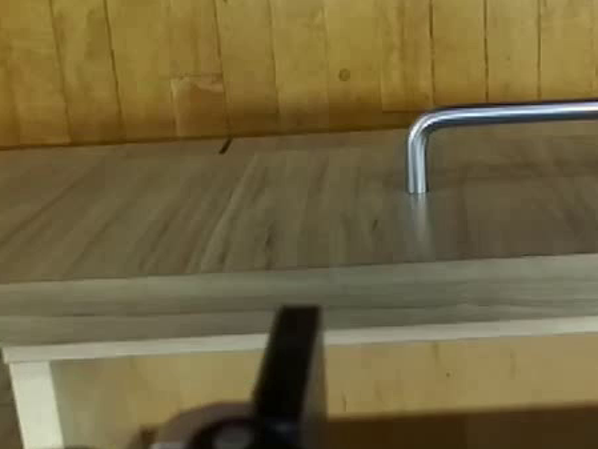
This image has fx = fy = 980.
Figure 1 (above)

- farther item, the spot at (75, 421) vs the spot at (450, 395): the spot at (450, 395)
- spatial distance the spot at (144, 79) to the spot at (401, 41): 27.7 cm
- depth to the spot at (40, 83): 107.8 cm
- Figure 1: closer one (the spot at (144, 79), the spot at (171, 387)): the spot at (171, 387)
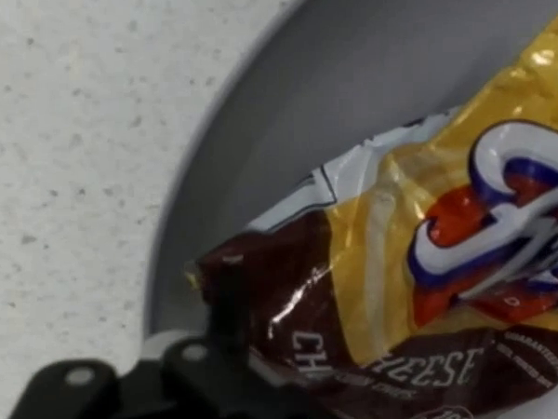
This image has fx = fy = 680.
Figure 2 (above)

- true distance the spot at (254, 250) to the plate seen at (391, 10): 6.6 cm
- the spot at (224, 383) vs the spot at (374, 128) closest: the spot at (224, 383)
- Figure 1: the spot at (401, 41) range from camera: 103.2 cm
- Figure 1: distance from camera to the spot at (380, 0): 102.3 cm
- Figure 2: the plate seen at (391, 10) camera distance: 16.5 cm
